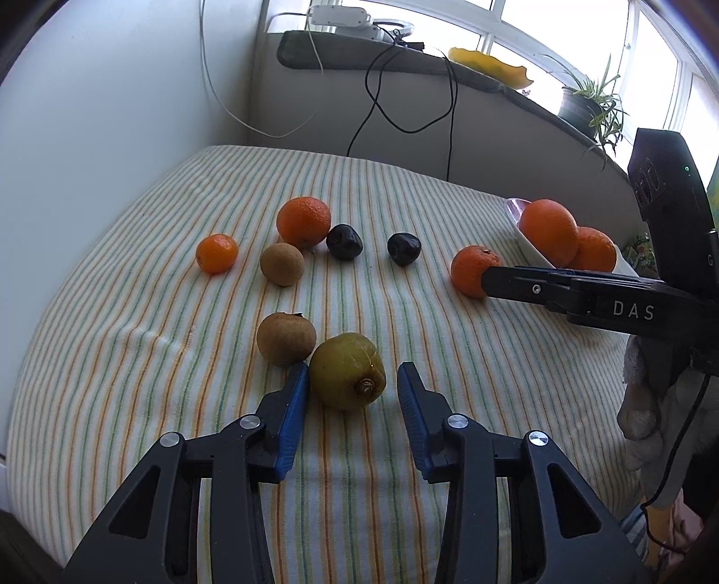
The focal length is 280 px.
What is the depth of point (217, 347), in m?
0.123
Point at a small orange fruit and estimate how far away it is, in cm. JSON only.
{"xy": [303, 218], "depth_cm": 16.9}
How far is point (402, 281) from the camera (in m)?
0.185
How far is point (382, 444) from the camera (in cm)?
10.6
